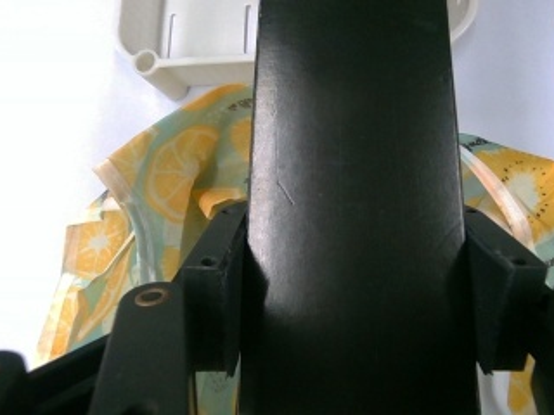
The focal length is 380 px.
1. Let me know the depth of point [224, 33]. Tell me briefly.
Roughly 0.255 m.
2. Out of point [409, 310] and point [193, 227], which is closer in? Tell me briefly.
It's point [409, 310].
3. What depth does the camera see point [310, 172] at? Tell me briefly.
It's roughly 0.088 m from the lens.
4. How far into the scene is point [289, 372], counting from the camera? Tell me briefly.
Somewhere near 0.079 m.
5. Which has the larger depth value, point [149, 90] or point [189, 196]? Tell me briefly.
Point [149, 90] is the more distant one.
